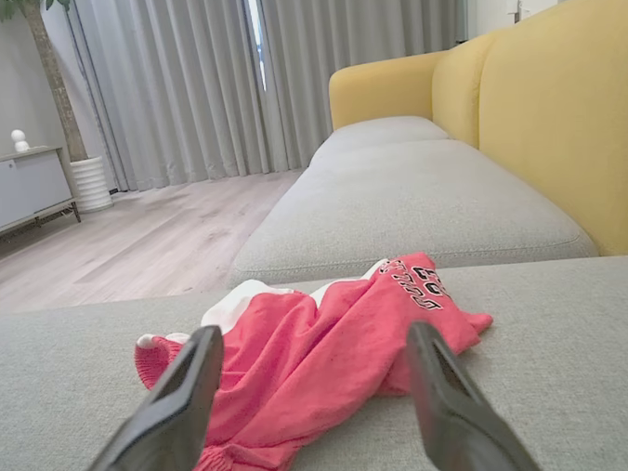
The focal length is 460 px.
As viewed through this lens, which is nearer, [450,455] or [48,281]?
[450,455]

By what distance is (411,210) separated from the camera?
759mm

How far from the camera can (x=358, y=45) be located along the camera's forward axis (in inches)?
140.74

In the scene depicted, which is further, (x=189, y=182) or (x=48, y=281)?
(x=189, y=182)

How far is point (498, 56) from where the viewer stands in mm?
1351

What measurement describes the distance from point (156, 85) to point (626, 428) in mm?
4071

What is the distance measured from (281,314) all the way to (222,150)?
374.8 cm

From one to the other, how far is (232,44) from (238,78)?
0.785 ft

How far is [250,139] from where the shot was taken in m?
3.847

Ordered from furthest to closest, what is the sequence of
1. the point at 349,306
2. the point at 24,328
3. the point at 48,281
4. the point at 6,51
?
the point at 6,51, the point at 48,281, the point at 24,328, the point at 349,306

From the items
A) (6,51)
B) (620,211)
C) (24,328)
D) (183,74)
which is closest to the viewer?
(24,328)

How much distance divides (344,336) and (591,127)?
643 mm

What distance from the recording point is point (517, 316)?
0.353m

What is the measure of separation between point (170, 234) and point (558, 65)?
1927 millimetres

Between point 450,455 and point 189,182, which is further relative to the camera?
point 189,182

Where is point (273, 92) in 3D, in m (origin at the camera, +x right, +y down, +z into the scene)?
(-0.316, -1.096, 3.734)

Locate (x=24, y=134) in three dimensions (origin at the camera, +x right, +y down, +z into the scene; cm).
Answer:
(-192.8, -67.1, 311.4)

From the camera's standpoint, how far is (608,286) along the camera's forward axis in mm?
390

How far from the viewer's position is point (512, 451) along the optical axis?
0.066 m

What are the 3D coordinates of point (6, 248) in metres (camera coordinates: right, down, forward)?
(-1.780, 0.073, 2.612)

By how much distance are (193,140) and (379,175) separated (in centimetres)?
314.3

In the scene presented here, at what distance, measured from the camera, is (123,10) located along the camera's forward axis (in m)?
3.700

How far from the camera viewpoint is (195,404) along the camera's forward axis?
0.082 metres
